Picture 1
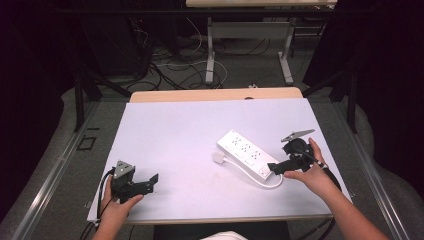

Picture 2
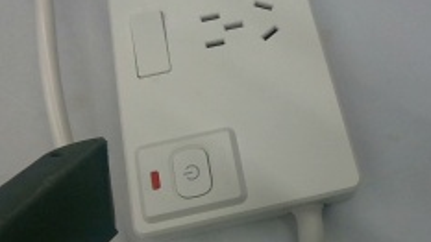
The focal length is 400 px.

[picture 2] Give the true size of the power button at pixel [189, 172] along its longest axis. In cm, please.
1.9 centimetres
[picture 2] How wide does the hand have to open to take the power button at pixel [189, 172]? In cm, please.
1.3 centimetres
